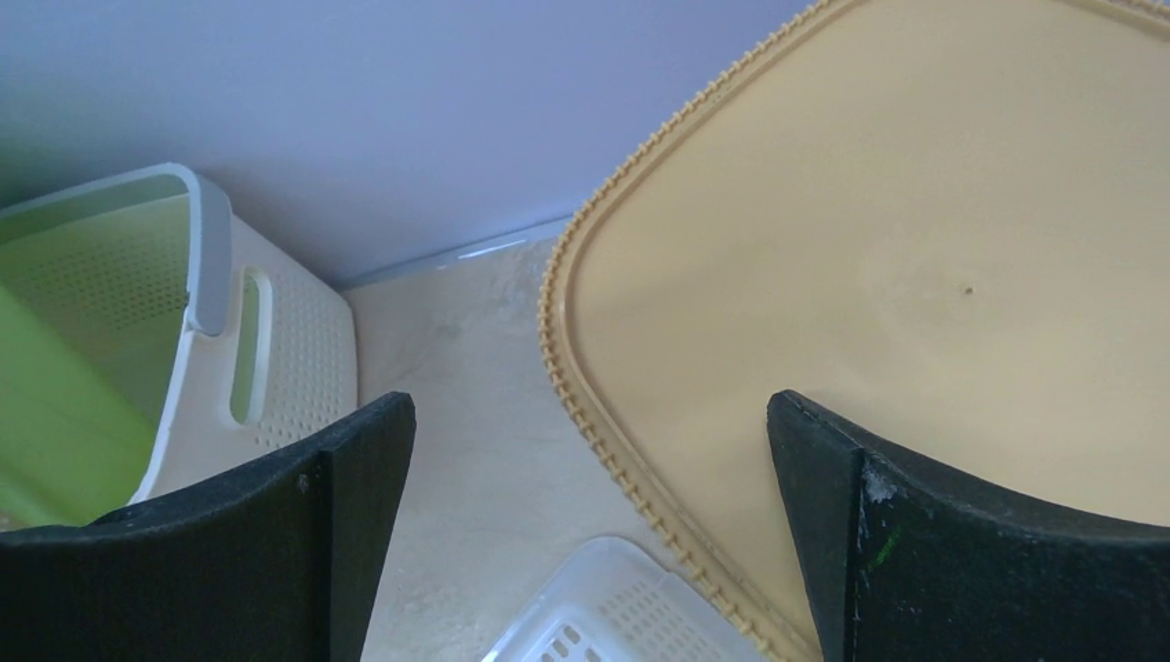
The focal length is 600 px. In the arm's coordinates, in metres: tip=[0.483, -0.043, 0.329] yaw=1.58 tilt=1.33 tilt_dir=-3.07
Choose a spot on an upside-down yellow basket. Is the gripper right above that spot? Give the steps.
Upside-down yellow basket: pixel (898, 207)
Where the gripper would land: (609, 425)
Error right in the picture ~ 0.087 m
Error up in the picture ~ 0.057 m
Picture right, in the arm's axes = (cos(yaw), sin(yaw)) = (cos(1.58), sin(1.58)) = (-0.009, 1.000)
Picture up, in the arm's axes = (-sin(yaw), cos(yaw)) = (-1.000, -0.009)
Move = error right * picture right + error up * picture up = 0.087 * (-0.009, 1.000) + 0.057 * (-1.000, -0.009) = (-0.058, 0.086) m
Goal = tip + move = (0.483, -0.043) + (-0.058, 0.086) = (0.425, 0.043) m
Distance to move = sqrt((-0.058)**2 + 0.086**2) = 0.104 m
Lined up (within 0.02 m)? 0.104 >= 0.02, so no
